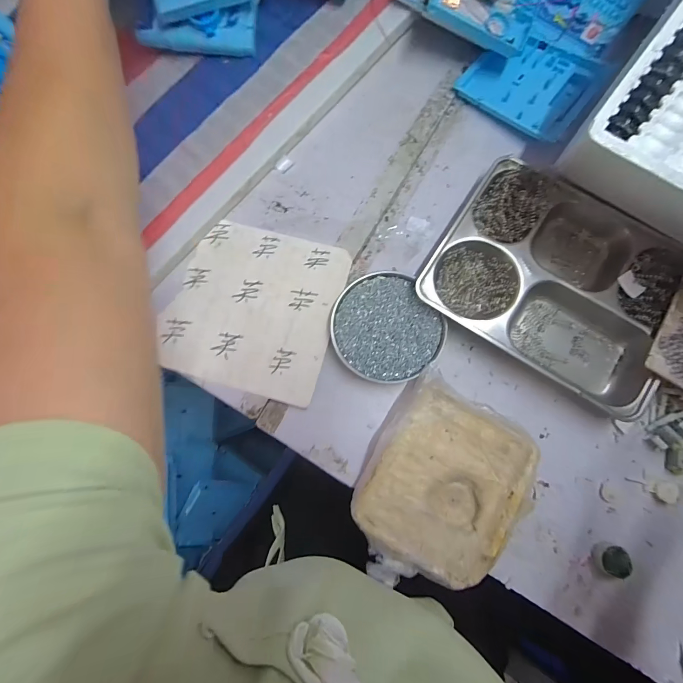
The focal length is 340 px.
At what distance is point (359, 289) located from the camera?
43.2cm

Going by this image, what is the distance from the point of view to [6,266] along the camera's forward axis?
7.83 inches

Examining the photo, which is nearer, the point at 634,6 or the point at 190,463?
the point at 634,6

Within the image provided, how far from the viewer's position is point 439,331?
1.366ft

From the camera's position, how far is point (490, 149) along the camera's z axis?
1.551ft

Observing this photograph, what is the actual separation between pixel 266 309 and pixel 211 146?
0.24 meters

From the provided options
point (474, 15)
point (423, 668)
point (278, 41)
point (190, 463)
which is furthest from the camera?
point (190, 463)

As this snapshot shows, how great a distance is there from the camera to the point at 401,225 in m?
0.46

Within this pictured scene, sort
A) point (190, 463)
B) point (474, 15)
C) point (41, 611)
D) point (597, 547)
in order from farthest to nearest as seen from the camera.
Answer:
point (190, 463), point (474, 15), point (597, 547), point (41, 611)

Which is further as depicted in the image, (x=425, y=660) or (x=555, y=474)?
(x=555, y=474)

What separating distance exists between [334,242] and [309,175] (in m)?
0.11

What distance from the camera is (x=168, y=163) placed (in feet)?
1.49

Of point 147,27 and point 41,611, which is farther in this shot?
point 147,27

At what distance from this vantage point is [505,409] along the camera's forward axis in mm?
420

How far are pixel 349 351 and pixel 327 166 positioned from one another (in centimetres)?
26.4

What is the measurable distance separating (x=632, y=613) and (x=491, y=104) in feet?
2.09

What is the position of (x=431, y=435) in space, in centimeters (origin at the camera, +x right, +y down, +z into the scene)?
(10.3, 10.8, 39.3)

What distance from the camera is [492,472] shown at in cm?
38.4

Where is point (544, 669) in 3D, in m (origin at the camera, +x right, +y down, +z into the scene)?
(0.405, 0.654, 0.687)

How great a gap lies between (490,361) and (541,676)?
721mm

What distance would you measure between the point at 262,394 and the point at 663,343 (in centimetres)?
45.7

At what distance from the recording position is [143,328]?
242mm

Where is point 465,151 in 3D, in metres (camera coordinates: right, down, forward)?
(0.171, -0.262, 0.476)
